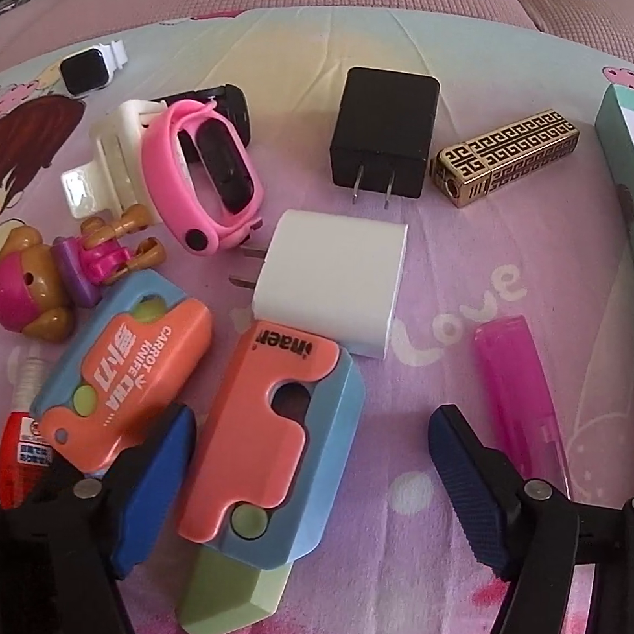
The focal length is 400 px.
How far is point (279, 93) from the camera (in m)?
0.192
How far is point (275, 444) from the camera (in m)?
0.104
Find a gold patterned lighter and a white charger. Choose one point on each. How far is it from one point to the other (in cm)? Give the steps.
Gold patterned lighter: pixel (508, 152), depth ≈ 14.4 cm
White charger: pixel (334, 286), depth ≈ 11.6 cm
Gap in the image plane ≈ 9.6 cm
Depth gap = 14.4 - 11.6 = 2.8 cm
Distance = √(gap in the image plane² + depth gap²) = √(9.6² + 2.8²) = 10.0 cm
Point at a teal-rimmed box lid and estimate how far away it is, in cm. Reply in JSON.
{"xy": [625, 156], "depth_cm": 12.8}
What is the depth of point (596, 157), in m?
0.155
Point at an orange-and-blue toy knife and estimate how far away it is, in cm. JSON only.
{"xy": [275, 441], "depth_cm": 10.4}
